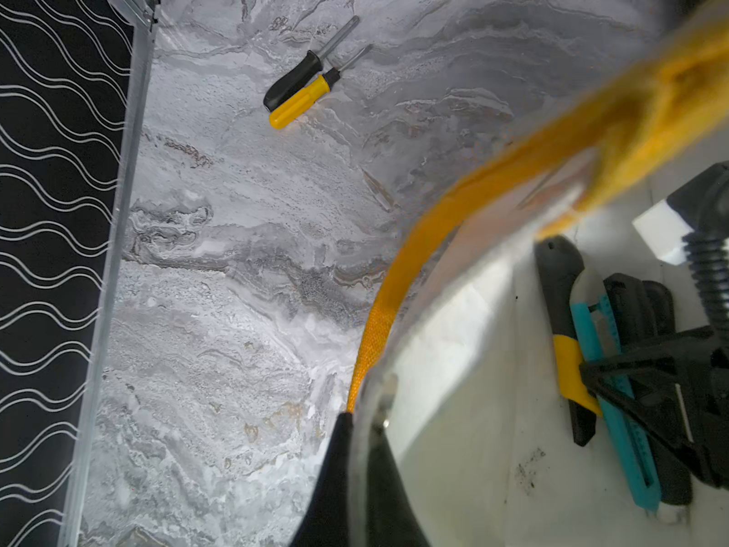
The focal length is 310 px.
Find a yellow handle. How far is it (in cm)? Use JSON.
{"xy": [305, 97], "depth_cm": 33.4}
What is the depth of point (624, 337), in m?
0.238
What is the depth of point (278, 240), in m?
0.323
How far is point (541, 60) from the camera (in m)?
0.309
